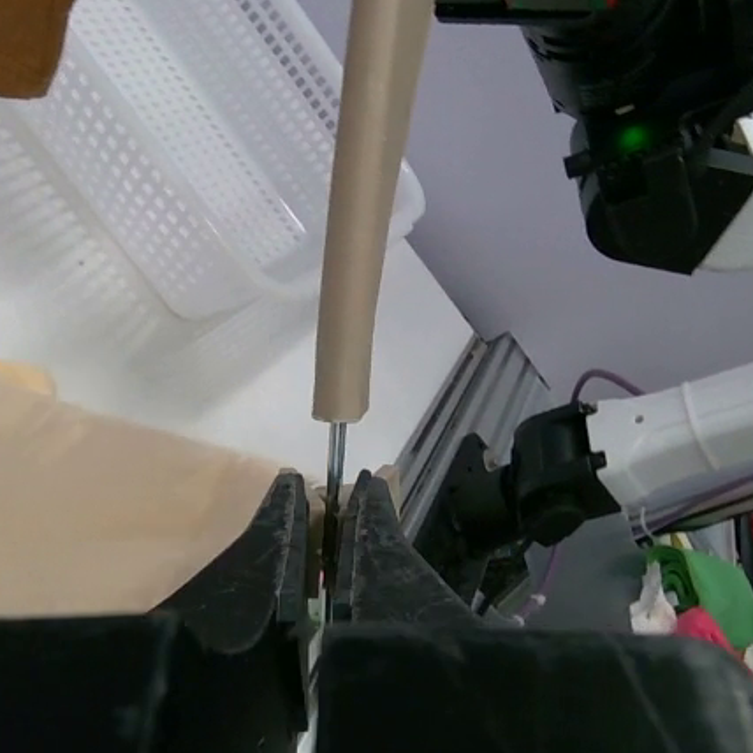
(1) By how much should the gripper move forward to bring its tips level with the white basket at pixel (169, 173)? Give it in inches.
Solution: 9.8 inches
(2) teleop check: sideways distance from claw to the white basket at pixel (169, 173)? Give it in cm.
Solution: Left 9.4 centimeters
